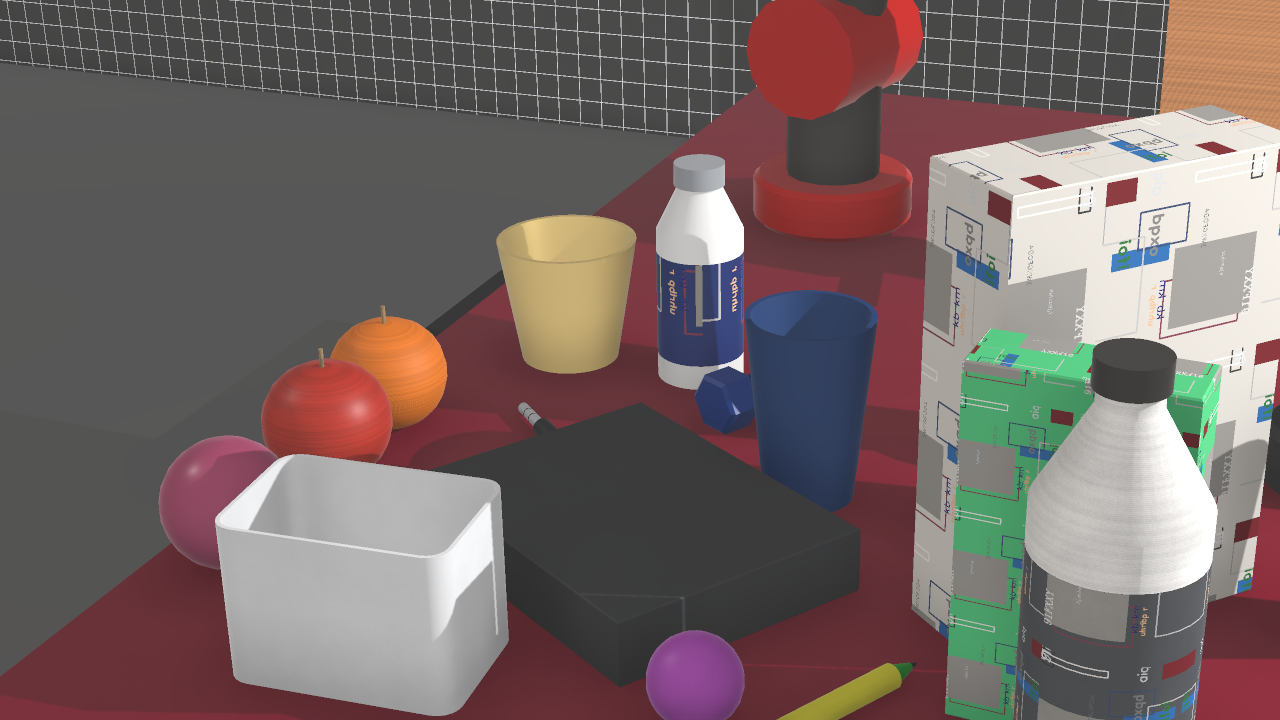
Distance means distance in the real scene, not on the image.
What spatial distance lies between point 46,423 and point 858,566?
2452 mm

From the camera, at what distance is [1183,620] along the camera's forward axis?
0.743 meters

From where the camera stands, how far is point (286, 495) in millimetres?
943

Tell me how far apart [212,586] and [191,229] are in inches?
122.26

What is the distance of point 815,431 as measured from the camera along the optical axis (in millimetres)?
1017

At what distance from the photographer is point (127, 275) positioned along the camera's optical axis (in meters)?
3.768

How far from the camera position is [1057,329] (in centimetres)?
84.8

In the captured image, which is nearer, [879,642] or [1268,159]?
[1268,159]

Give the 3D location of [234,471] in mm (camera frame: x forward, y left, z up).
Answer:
(969, 197, -54)

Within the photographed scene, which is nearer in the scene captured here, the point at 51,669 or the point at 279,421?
the point at 51,669

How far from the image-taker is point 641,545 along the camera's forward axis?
0.946 m

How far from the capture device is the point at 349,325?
3524 mm

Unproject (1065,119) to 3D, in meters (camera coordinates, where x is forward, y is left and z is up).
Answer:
(1.661, -0.354, 0.200)

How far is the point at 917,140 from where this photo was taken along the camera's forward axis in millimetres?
1618

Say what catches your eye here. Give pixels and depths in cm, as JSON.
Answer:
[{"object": "cup", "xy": [568, 295], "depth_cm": 118.2}, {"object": "bin", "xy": [364, 595], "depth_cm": 86.5}]

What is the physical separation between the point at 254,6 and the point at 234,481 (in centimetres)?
400.5

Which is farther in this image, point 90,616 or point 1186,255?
point 90,616

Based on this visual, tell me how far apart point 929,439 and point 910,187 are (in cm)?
55.0
